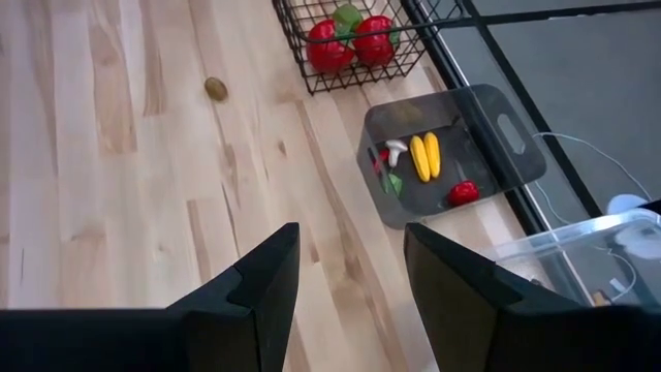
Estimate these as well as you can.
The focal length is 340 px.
How far ahead of the fingertips is the bin at (449, 155), measured along the gripper's pointing direction? Measure in centimetres.
Answer:
around 36.0 centimetres
What's the left-right separation from the fingertips to the bin at (449, 155)? Measure in centimetres.
Answer:
right 15.7 centimetres
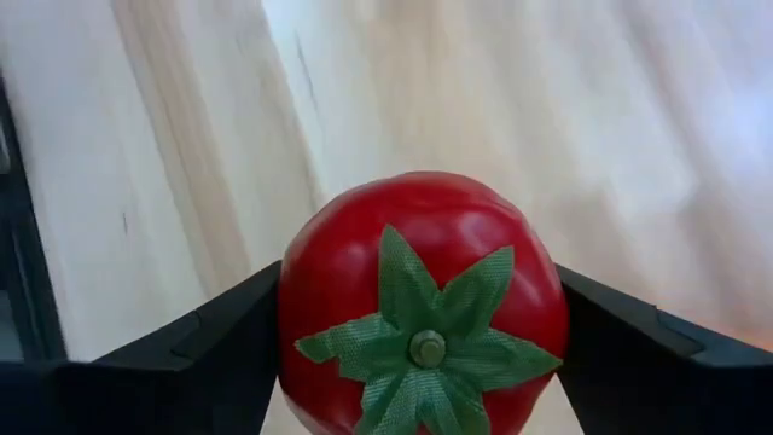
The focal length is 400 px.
What's the left-right separation from the fingertips to the red tomato at (422, 290)? Measure in centimetres.
Answer:
left 0.4 centimetres
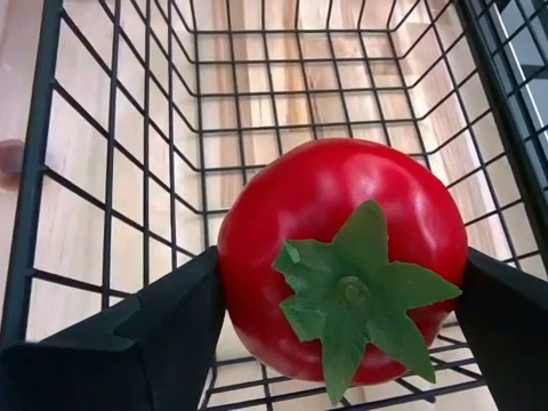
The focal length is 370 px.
What's the left-right separation from the fingertips to the green star-shaped leaf cap at (341, 257)? Measure in centimetres.
Answer:
left 0.4 centimetres
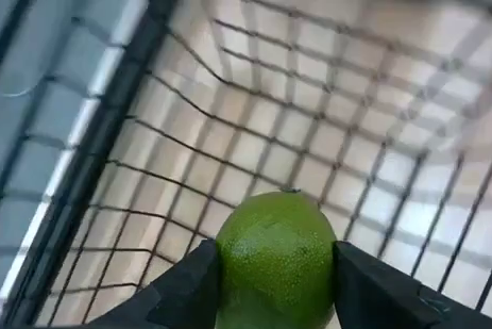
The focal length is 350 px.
What's the left-right separation from the fingertips to the round green pebbled toy lime at (273, 272)? Measure in centimetres.
Answer:
left 0.2 centimetres
